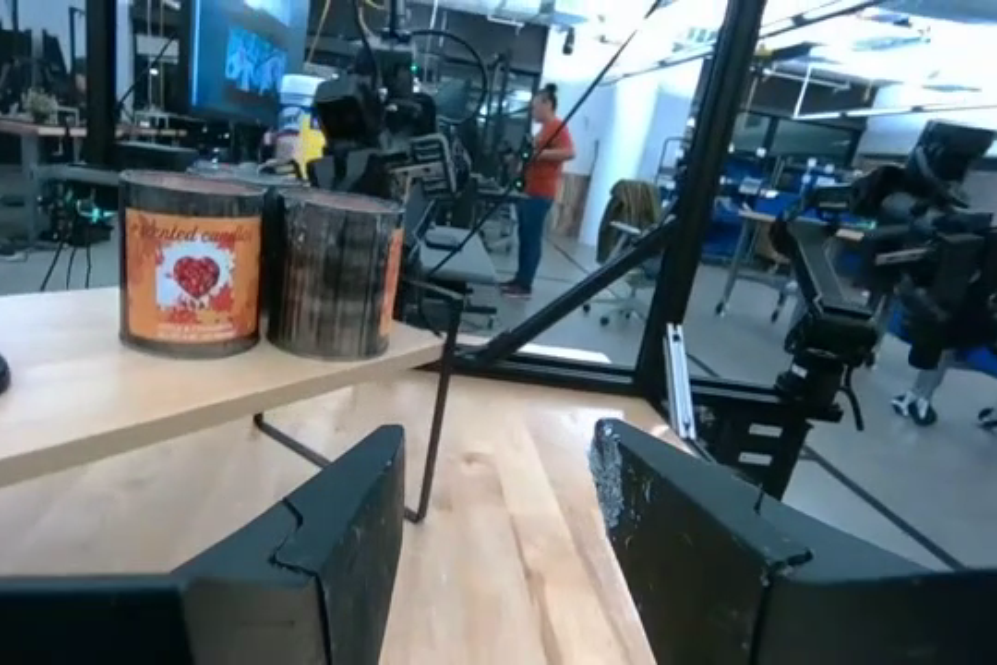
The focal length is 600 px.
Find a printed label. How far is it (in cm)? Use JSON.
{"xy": [191, 257], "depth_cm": 30.0}
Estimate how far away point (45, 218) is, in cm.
444.1
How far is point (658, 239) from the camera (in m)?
0.758
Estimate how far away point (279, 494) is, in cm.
46.3
